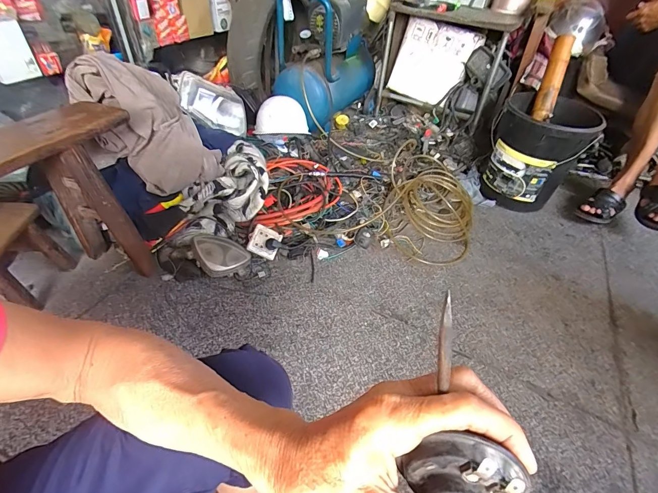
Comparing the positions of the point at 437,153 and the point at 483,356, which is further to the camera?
the point at 437,153

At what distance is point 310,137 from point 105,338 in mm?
1278

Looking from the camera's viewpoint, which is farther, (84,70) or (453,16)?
(453,16)

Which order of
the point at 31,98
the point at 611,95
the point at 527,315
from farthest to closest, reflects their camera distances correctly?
the point at 611,95, the point at 31,98, the point at 527,315

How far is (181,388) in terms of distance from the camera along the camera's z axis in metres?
0.244

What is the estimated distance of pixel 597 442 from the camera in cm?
72.2

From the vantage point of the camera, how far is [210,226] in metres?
0.998

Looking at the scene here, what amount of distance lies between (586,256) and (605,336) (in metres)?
0.357

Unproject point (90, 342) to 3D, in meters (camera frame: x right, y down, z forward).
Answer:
(-0.195, 0.078, 0.277)

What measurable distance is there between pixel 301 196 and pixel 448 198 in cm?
59.5

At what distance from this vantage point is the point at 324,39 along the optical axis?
1.425 metres

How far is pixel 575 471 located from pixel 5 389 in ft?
3.000

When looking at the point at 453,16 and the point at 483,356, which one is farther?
the point at 453,16

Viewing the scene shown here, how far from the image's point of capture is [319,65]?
1483 millimetres

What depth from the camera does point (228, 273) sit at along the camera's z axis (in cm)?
96.9

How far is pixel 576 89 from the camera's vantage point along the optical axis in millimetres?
1468

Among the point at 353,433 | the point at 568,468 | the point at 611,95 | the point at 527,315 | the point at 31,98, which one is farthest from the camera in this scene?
the point at 611,95

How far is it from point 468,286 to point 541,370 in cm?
27.9

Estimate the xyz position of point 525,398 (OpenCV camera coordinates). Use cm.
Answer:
(45.2, 35.2, 78.0)

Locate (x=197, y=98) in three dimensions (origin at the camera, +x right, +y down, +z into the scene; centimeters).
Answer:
(-45.0, -50.5, 115.6)

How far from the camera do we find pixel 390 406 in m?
0.171

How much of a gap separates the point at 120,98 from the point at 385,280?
97.3cm

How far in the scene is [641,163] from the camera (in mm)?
1302
